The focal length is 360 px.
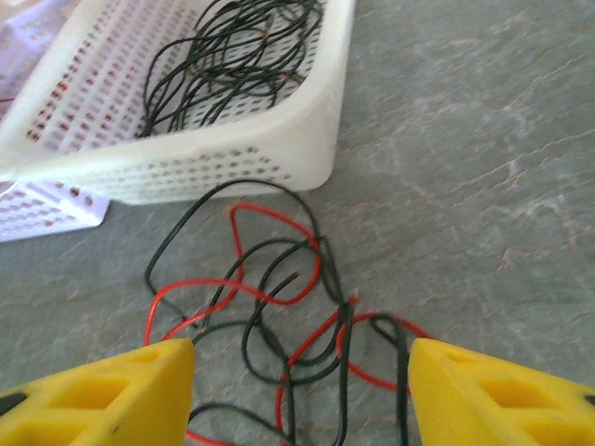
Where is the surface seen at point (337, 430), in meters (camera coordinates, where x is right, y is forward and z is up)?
(0.019, 0.182, -0.107)

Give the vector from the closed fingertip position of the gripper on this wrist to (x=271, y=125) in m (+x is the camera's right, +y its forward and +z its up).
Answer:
(-0.013, 0.058, 0.074)

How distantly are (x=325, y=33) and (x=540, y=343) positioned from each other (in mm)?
175

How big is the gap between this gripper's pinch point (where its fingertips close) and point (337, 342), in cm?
11.3

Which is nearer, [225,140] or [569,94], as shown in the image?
[225,140]

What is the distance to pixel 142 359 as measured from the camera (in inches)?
3.08

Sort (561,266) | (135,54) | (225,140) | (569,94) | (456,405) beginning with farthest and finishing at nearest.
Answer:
(135,54), (569,94), (561,266), (225,140), (456,405)

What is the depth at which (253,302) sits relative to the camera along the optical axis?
9.32 inches

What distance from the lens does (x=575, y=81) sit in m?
0.224

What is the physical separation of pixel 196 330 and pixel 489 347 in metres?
0.175

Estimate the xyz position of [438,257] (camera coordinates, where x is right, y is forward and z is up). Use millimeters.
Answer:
(77, 205, -21)

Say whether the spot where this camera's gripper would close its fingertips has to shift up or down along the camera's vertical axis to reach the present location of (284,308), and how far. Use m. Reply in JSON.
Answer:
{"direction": "down", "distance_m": 0.020}

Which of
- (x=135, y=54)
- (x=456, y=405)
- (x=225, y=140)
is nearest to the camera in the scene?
(x=456, y=405)

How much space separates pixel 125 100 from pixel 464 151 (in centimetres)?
29.9

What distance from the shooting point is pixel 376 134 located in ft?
0.865

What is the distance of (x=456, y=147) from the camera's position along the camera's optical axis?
234 millimetres

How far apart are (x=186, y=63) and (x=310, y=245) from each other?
0.845ft

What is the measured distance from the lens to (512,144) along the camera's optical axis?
0.220 m

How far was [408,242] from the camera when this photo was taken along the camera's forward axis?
0.216 metres

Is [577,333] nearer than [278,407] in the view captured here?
Yes

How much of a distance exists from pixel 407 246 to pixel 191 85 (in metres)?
0.260

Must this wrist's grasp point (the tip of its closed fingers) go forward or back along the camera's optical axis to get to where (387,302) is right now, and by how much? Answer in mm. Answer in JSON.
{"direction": "forward", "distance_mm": 110}

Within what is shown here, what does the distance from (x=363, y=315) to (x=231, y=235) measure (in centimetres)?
11.7

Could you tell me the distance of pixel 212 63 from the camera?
373mm

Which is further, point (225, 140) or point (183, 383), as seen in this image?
point (225, 140)

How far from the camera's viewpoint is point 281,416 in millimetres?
196

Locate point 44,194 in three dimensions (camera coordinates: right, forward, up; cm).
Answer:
(-20.2, 28.3, 2.0)
